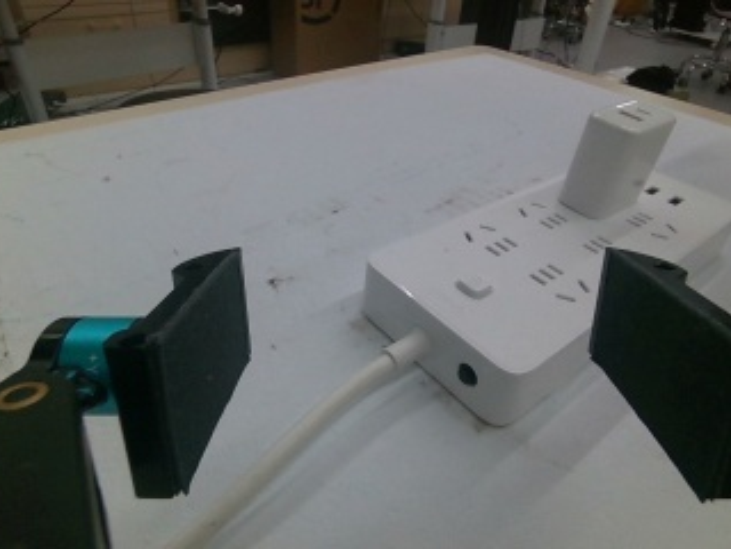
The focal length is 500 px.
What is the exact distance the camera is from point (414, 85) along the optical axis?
1.691 ft

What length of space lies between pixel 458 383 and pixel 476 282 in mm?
41

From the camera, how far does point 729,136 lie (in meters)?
0.458

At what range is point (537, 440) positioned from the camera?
0.592 feet

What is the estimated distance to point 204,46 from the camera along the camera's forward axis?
5.858 ft

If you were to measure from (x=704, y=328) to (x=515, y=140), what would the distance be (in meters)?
0.369

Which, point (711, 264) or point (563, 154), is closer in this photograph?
point (711, 264)

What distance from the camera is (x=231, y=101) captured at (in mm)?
445

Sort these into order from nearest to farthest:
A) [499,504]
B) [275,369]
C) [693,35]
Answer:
1. [499,504]
2. [275,369]
3. [693,35]

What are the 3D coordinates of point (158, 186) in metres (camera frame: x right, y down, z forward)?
(-0.129, -0.055, 0.313)

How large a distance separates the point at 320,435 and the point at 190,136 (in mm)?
283

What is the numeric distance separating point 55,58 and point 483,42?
1.336m

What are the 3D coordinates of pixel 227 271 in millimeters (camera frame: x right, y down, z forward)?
(-27, -1, 96)

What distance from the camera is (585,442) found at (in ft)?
0.594

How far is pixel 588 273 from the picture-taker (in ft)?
0.707

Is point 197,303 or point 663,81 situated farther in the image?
point 663,81

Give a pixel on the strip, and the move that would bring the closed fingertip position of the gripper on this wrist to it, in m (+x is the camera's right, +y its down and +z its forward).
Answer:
(533, 275), offset (0.060, -0.007, 0.099)

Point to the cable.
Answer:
[327,417]

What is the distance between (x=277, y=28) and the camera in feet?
8.501
